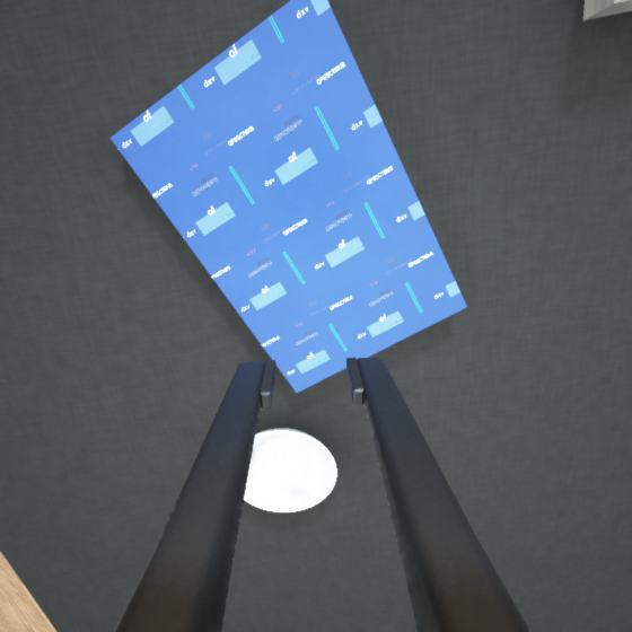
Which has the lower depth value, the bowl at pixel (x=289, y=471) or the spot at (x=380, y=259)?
The spot at (x=380, y=259)

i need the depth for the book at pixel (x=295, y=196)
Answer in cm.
About 25.0 cm

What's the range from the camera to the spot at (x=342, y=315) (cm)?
About 28.5 cm

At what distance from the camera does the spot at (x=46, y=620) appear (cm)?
About 160.1 cm

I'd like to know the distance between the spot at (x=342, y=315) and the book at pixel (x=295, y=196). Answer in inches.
About 3.9 in

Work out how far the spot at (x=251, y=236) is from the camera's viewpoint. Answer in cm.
About 26.0 cm

